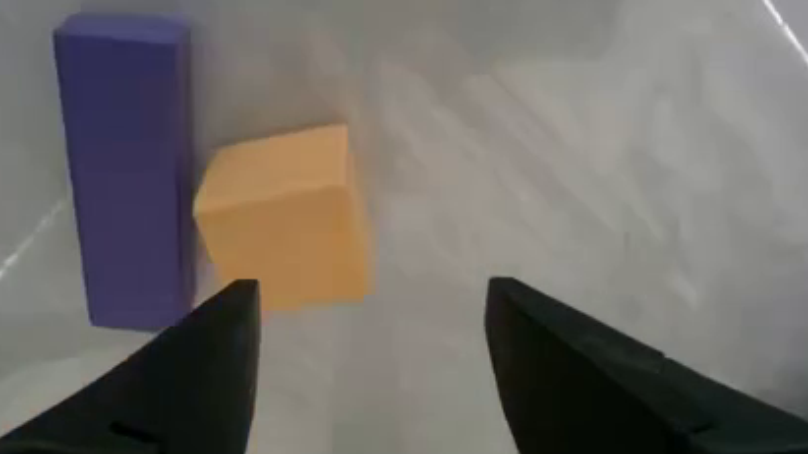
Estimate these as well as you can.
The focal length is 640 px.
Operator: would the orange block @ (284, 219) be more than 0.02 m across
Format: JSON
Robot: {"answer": true}
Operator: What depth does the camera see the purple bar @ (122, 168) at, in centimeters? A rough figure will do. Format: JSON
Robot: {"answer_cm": 13}
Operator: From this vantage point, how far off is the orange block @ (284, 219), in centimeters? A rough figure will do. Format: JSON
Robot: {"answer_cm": 12}
